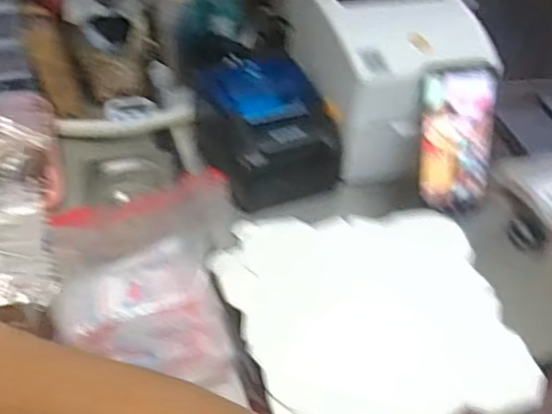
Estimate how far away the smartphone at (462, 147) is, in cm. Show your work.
Opposite edges: (460, 66), (453, 211)
Physical size parallel to the image plane ≈ 16.2 cm
Size in pixels = √((460 − 453)² + (211 − 66)²) = 145 px
Focal length ≈ 600 px
Distance from the camera = focal length × physical size ÷ size in pixels = 600 × 16.2 ÷ 145 = 67.0 cm
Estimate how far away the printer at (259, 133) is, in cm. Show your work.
Opposite edges: (268, 53), (268, 209)
Physical size parallel to the image plane ≈ 18.8 cm
Size in pixels = 209 − 53 = 156 px
Distance from the camera = focal length × physical size ÷ size in pixels = 600 × 18.8 ÷ 156 = 72.3 cm
